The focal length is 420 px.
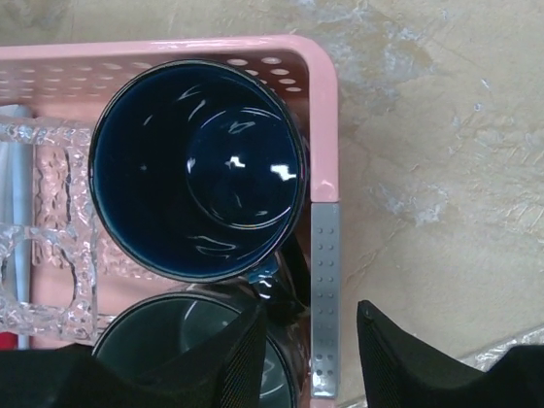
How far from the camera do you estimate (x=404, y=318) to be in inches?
9.35

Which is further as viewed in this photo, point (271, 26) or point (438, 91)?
point (271, 26)

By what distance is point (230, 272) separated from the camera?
0.564 feet

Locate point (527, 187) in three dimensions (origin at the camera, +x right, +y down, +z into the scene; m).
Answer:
(0.140, -0.009, 0.217)

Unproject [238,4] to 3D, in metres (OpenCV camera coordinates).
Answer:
(-0.019, -0.118, 0.252)

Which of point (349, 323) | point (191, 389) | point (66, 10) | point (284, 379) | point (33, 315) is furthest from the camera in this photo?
point (66, 10)

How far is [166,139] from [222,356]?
0.141 metres

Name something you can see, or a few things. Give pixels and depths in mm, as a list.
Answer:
- mugs [195, 167]: 238 mm

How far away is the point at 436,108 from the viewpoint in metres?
0.226

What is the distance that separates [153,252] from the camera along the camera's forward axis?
186mm

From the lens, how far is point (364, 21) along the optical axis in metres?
0.234

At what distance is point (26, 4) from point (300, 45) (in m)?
0.223

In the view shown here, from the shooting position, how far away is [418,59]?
0.747 ft

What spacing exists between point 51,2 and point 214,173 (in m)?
0.162

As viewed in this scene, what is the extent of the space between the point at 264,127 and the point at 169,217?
2.68 inches

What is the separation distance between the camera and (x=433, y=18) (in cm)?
22.5

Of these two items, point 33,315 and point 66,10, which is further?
point 66,10

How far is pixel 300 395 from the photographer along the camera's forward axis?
0.170 m
